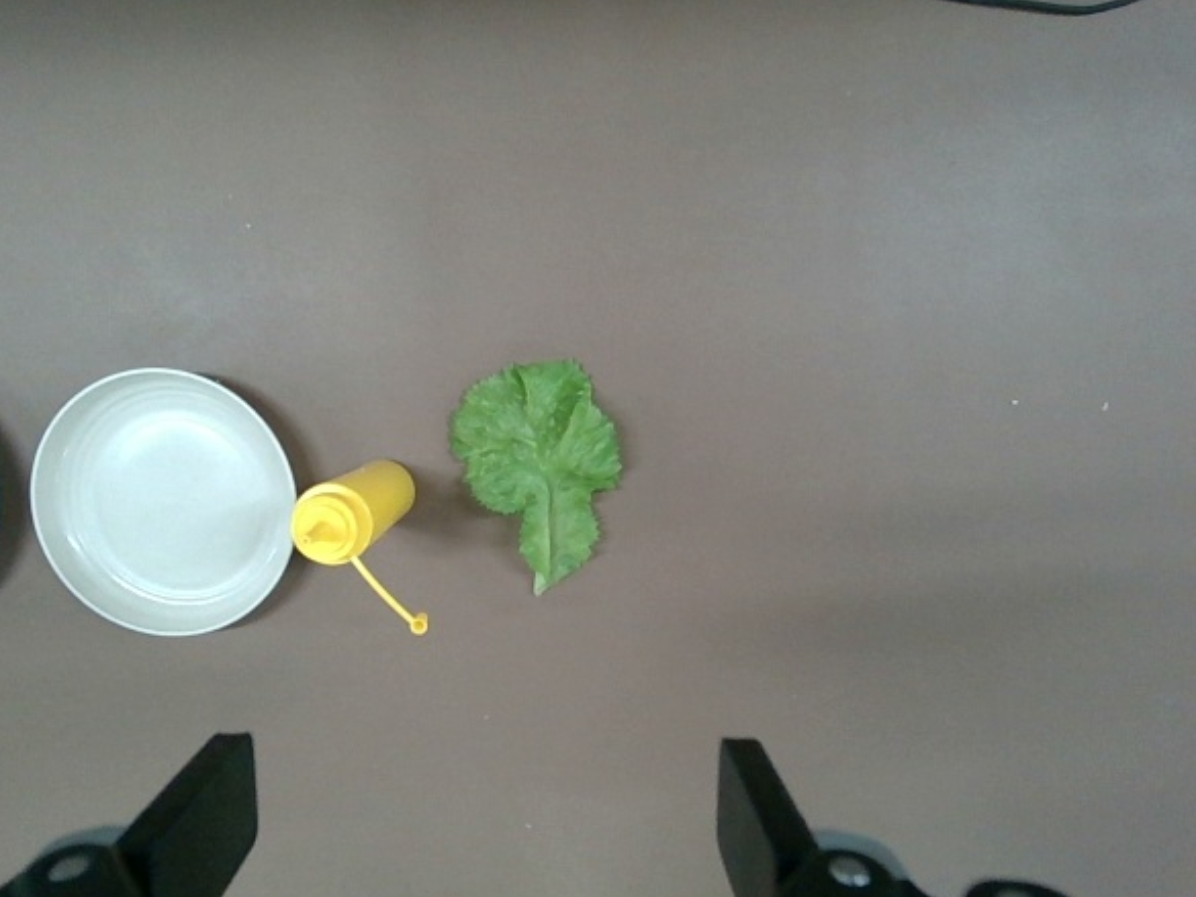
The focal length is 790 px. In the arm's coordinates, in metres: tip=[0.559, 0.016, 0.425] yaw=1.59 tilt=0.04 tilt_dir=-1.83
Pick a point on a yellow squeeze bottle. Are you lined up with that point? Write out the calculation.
Yellow squeeze bottle: pixel (350, 515)
Going straight down, the gripper lands at: (550, 493)
Gap right in the image ≈ -0.109 m
Gap up in the image ≈ 0.006 m (as if seen from straight overhead; perspective puts the point's pixel below the landing spot)
Image right, in the arm's axes = (cos(yaw), sin(yaw)) = (cos(1.59), sin(1.59)) = (-0.019, 1.000)
Image up, in the arm's axes = (-sin(yaw), cos(yaw)) = (-1.000, -0.019)
Move = gap right × image right + gap up × image up = -0.109 × (-0.019, 1.000) + 0.006 × (-1.000, -0.019) = (-0.004, -0.109) m
Target = tip + move = (0.559, 0.016) + (-0.004, -0.109) = (0.555, -0.093) m
Length of the move = √((-0.004)² + (-0.109)²) = 0.109 m
Lined up (within 0.02 m)? 0.109 ≥ 0.02, so no
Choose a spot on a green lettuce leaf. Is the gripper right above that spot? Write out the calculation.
Green lettuce leaf: pixel (536, 462)
Going straight down, the gripper lands at: (550, 493)
Gap right in the image ≈ -0.010 m
Gap up in the image ≈ 0.022 m
Image right, in the arm's axes = (cos(yaw), sin(yaw)) = (cos(1.59), sin(1.59)) = (-0.019, 1.000)
Image up, in the arm's axes = (-sin(yaw), cos(yaw)) = (-1.000, -0.019)
Move = gap right × image right + gap up × image up = -0.010 × (-0.019, 1.000) + 0.022 × (-1.000, -0.019) = (-0.022, -0.010) m
Target = tip + move = (0.559, 0.016) + (-0.022, -0.010) = (0.537, 0.006) m
Length of the move = √((-0.022)² + (-0.010)²) = 0.024 m
Lined up (within 0.02 m)? 0.024 ≥ 0.02, so no
